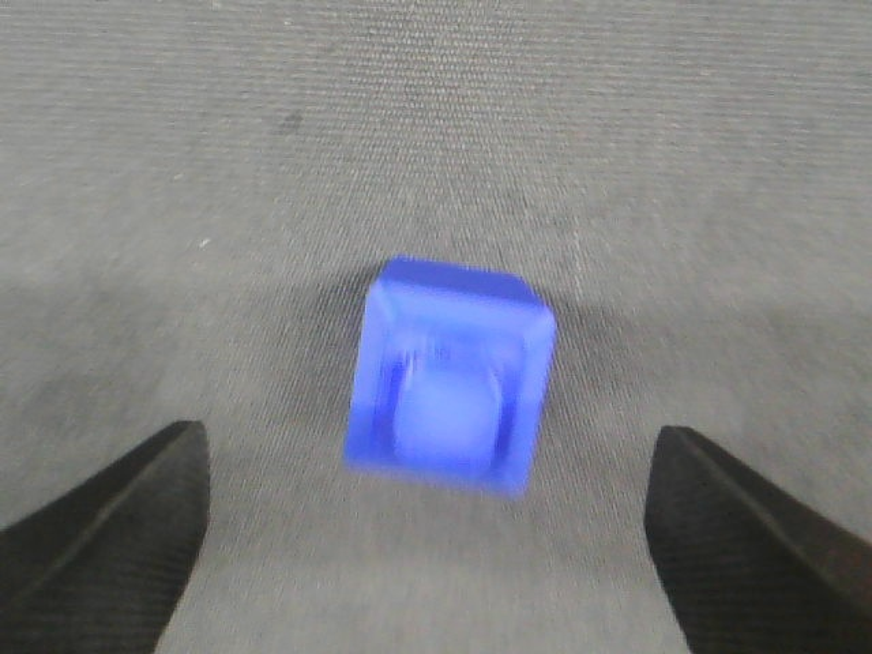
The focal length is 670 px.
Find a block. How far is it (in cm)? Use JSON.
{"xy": [455, 348], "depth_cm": 15.6}
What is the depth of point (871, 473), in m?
0.229
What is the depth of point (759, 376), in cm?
22.6
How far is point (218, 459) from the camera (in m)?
0.238
